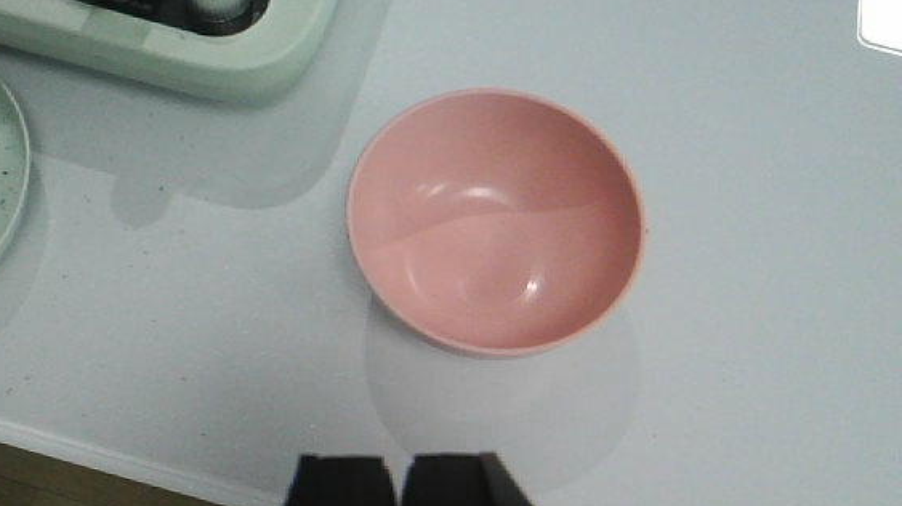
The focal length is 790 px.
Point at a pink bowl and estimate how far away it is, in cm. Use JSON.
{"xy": [494, 212], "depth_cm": 40.7}
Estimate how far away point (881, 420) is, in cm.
38.5
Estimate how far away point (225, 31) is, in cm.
38.6
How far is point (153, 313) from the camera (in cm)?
39.3
